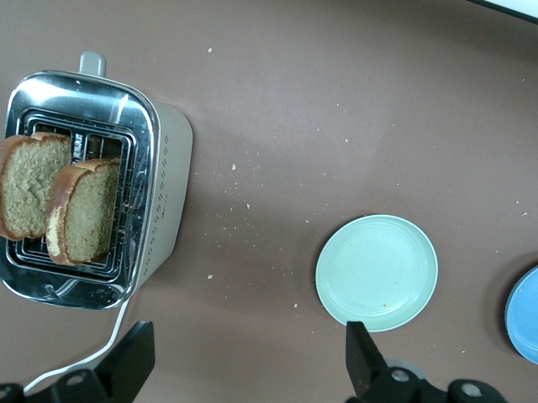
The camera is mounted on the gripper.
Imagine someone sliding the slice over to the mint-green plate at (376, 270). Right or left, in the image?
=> right
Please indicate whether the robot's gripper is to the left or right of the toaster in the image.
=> right
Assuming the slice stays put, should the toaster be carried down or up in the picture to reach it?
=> down
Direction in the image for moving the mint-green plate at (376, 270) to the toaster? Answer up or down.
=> up
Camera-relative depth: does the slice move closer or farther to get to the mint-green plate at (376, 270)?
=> farther
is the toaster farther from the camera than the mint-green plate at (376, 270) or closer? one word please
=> closer
